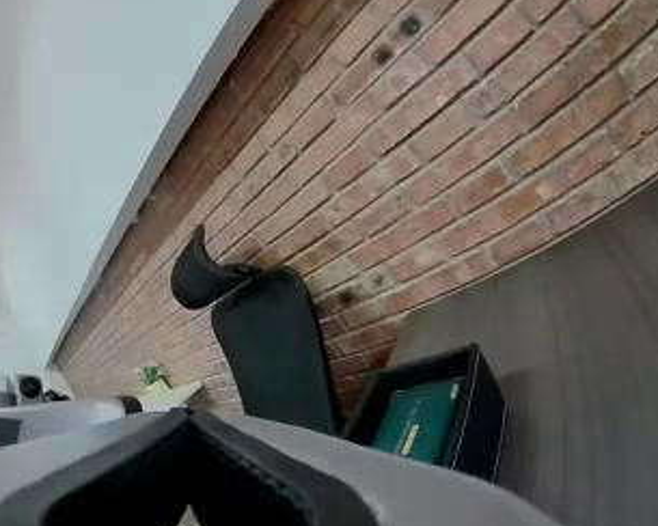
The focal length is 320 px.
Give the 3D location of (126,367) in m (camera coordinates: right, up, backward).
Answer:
(-1.106, -0.626, -1.556)

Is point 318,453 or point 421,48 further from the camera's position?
point 421,48

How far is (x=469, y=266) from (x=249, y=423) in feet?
2.077

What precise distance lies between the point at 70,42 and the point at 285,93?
675 millimetres

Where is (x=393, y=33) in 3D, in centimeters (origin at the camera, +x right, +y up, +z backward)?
(14.0, 39.1, -53.3)

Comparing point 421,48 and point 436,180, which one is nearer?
point 421,48

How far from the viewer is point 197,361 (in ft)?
3.840

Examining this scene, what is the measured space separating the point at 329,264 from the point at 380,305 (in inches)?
5.79

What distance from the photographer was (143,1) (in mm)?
502

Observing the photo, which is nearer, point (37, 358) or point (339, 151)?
point (339, 151)

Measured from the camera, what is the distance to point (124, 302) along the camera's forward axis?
4.183 ft

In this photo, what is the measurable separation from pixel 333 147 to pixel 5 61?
4.697ft

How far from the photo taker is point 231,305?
2.804 ft

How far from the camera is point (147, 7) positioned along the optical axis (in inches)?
19.98

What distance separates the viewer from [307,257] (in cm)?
79.4

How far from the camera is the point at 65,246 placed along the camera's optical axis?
106.7cm

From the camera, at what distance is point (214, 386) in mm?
1186
